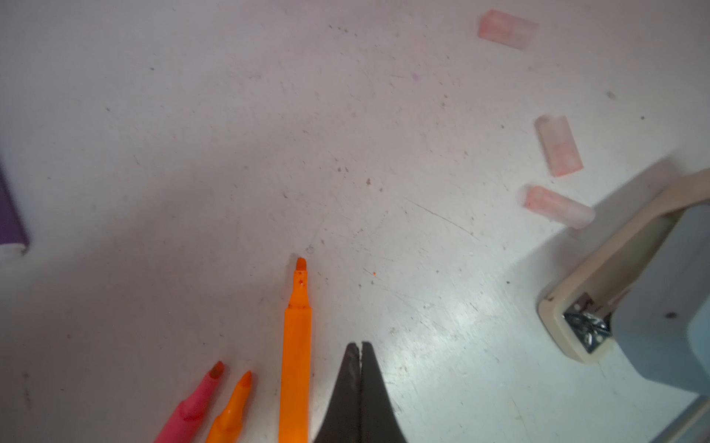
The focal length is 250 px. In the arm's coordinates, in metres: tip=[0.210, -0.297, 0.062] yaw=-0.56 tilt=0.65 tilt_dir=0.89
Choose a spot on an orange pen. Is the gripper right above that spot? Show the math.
Orange pen: pixel (297, 322)
Spot straight below the gripper: (346, 326)
Gap right in the picture ≈ -0.028 m
Gap up in the picture ≈ 0.006 m
Picture right, in the arm's axes = (cos(yaw), sin(yaw)) = (cos(-0.56), sin(-0.56)) = (0.847, -0.531)
Picture up, in the arm's axes = (-sin(yaw), cos(yaw)) = (0.531, 0.847)
Move = gap right × picture right + gap up × picture up = -0.028 × (0.847, -0.531) + 0.006 × (0.531, 0.847) = (-0.021, 0.020) m
New position = tip + move = (0.210, -0.297) + (-0.021, 0.020) = (0.189, -0.277) m
Length of the move = √((-0.021)² + 0.020²) = 0.029 m
Lined up (within 0.02 m)? 0.029 ≥ 0.02, so no
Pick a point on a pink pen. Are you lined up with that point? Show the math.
Pink pen: pixel (190, 412)
Spot straight below the gripper: (346, 326)
Gap right in the picture ≈ -0.081 m
Gap up in the picture ≈ -0.035 m
Picture right, in the arm's axes = (cos(yaw), sin(yaw)) = (cos(-0.56), sin(-0.56)) = (0.847, -0.531)
Picture up, in the arm's axes = (-sin(yaw), cos(yaw)) = (0.531, 0.847)
Move = gap right × picture right + gap up × picture up = -0.081 × (0.847, -0.531) + (-0.035) × (0.531, 0.847) = (-0.087, 0.013) m
New position = tip + move = (0.210, -0.297) + (-0.087, 0.013) = (0.123, -0.284) m
Length of the move = √((-0.087)² + 0.013²) = 0.088 m
Lined up (within 0.02 m)? 0.088 ≥ 0.02, so no
